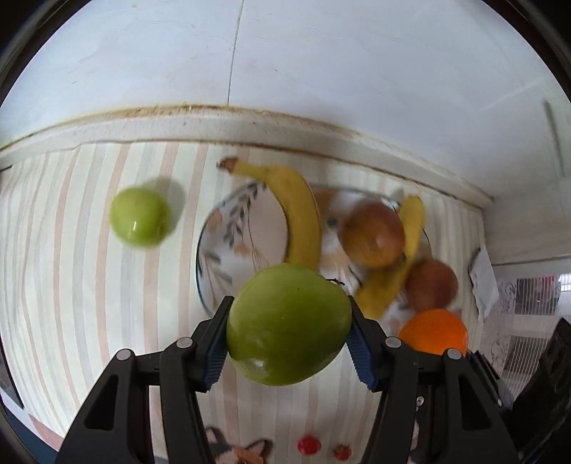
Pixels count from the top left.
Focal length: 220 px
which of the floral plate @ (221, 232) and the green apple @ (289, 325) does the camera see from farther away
the floral plate
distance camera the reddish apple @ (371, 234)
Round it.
about 18 cm
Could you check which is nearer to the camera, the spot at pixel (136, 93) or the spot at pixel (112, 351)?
the spot at pixel (136, 93)
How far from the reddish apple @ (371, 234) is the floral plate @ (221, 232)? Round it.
about 13 cm
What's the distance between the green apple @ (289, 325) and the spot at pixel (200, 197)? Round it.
about 17 cm
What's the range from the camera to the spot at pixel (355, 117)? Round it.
about 18 cm
